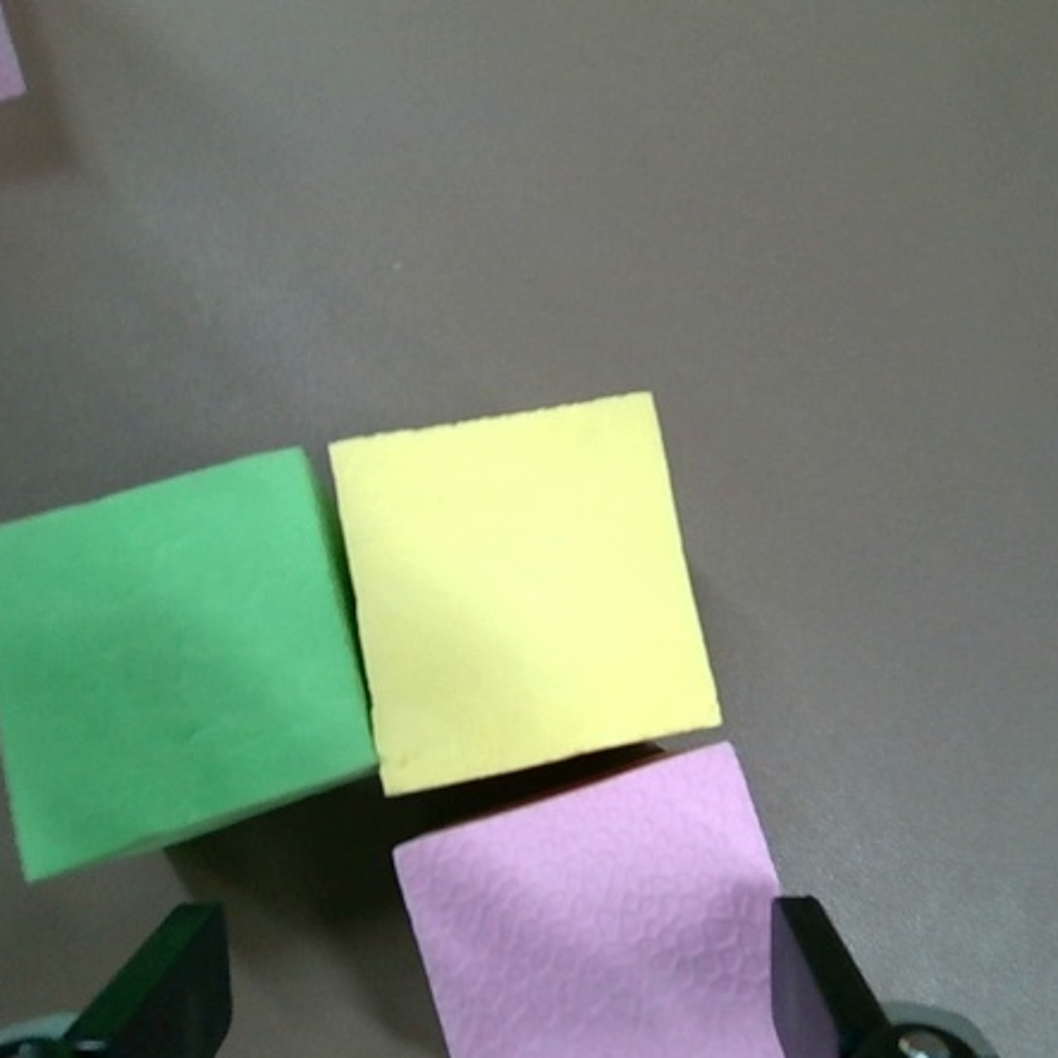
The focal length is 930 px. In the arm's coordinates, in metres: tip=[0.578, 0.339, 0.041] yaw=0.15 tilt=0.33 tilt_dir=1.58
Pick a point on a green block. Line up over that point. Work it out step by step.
Green block: pixel (165, 622)
Going straight down, the gripper lands at: (500, 913)
Error right in the picture ~ -0.057 m
Error up in the picture ~ 0.050 m
Picture right, in the arm's axes = (cos(yaw), sin(yaw)) = (cos(0.15), sin(0.15)) = (0.989, 0.149)
Picture up, in the arm's axes = (-sin(yaw), cos(yaw)) = (-0.149, 0.989)
Move = error right * picture right + error up * picture up = -0.057 * (0.989, 0.149) + 0.050 * (-0.149, 0.989) = (-0.064, 0.041) m
Target = tip + move = (0.578, 0.339) + (-0.064, 0.041) = (0.514, 0.380) m
Length of the move = sqrt((-0.064)**2 + 0.041**2) = 0.076 m
Already lined up (within 0.02 m)? 0.076 >= 0.02, so no
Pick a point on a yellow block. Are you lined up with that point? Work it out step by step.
Yellow block: pixel (517, 548)
Going straight down, the gripper lands at: (500, 913)
Error right in the picture ~ 0.003 m
Error up in the picture ~ 0.064 m
Picture right, in the arm's axes = (cos(yaw), sin(yaw)) = (cos(0.15), sin(0.15)) = (0.989, 0.149)
Picture up, in the arm's axes = (-sin(yaw), cos(yaw)) = (-0.149, 0.989)
Move = error right * picture right + error up * picture up = 0.003 * (0.989, 0.149) + 0.064 * (-0.149, 0.989) = (-0.007, 0.064) m
Target = tip + move = (0.578, 0.339) + (-0.007, 0.064) = (0.571, 0.403) m
Length of the move = sqrt((-0.007)**2 + 0.064**2) = 0.064 m
Lined up (within 0.02 m)? 0.064 >= 0.02, so no
